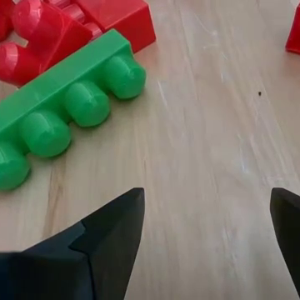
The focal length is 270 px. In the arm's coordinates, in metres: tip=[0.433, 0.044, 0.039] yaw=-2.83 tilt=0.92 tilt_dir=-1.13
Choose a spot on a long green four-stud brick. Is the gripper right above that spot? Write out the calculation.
Long green four-stud brick: pixel (43, 121)
Going straight down, the gripper lands at: (216, 228)
Error right in the image ≈ -0.099 m
Error up in the image ≈ 0.060 m
Image right, in the arm's axes = (cos(yaw), sin(yaw)) = (cos(-2.83), sin(-2.83)) = (-0.952, -0.307)
Image up, in the arm's axes = (-sin(yaw), cos(yaw)) = (0.307, -0.952)
Move = error right · image right + error up · image up = -0.099 · (-0.952, -0.307) + 0.060 · (0.307, -0.952) = (0.113, -0.027) m
Target = tip + move = (0.433, 0.044) + (0.113, -0.027) = (0.546, 0.017) m
Length of the move = √(0.113² + (-0.027)²) = 0.116 m
Lined up (within 0.02 m)? 0.116 ≥ 0.02, so no
